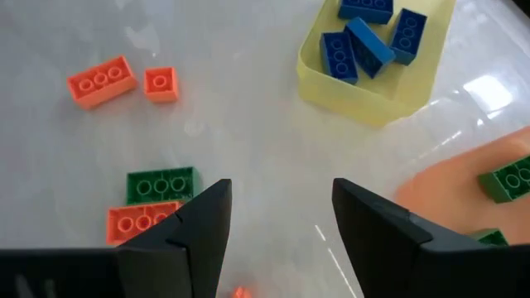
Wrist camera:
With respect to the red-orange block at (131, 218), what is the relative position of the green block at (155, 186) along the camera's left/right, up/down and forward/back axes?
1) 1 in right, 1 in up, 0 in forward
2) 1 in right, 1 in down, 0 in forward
1
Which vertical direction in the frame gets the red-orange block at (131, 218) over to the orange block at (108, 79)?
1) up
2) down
1
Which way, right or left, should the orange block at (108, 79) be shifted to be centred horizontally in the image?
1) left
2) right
2
